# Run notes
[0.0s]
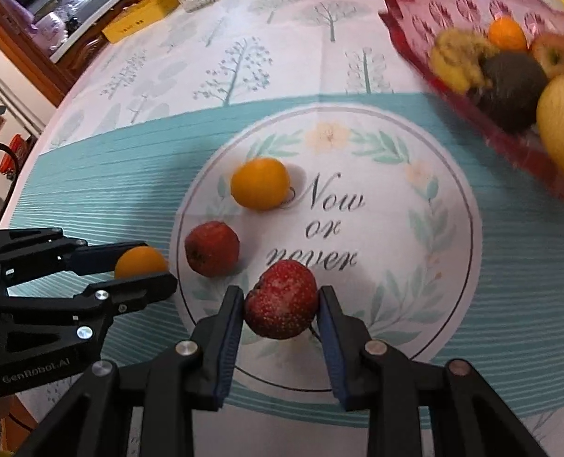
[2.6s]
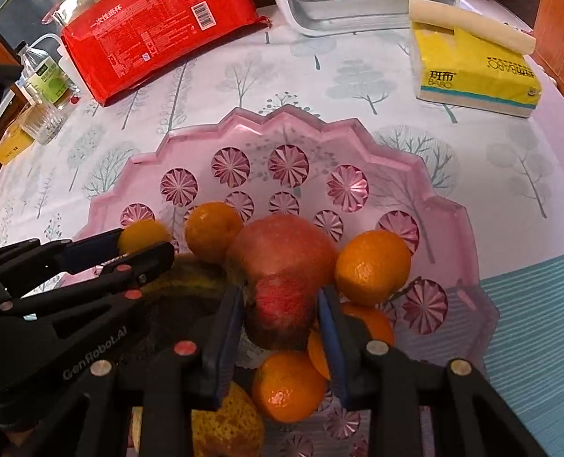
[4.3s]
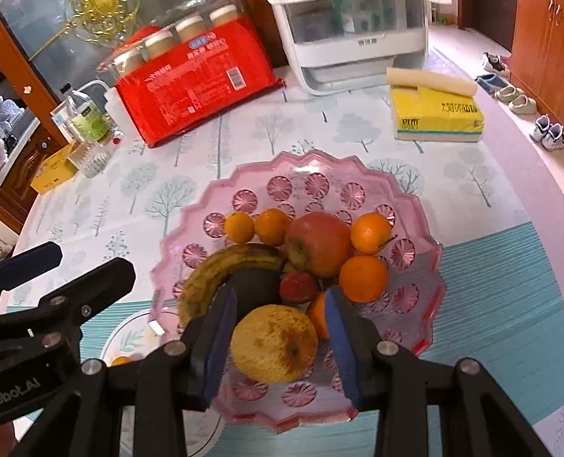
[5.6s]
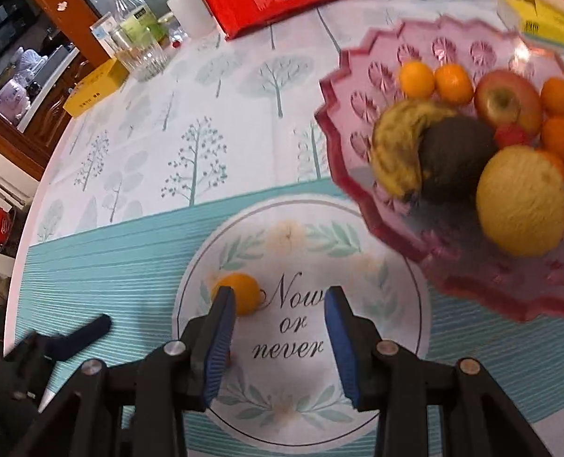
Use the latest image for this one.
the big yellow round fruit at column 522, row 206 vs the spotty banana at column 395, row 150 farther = the spotty banana
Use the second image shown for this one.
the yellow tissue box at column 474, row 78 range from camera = 7.5in
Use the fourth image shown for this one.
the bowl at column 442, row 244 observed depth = 5.7in
